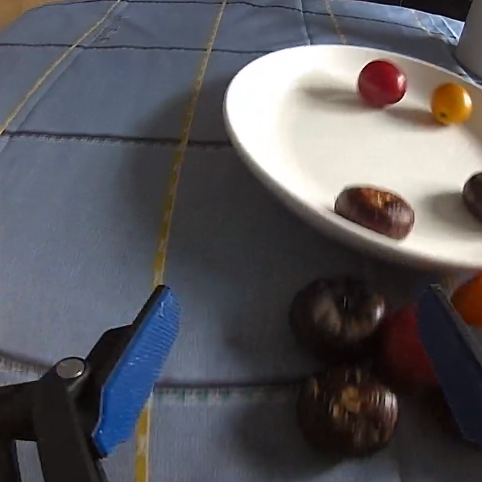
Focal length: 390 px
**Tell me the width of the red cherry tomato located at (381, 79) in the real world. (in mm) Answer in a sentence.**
It's about 40 mm across.

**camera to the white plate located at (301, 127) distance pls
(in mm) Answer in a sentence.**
The white plate located at (301, 127) sits about 277 mm away.

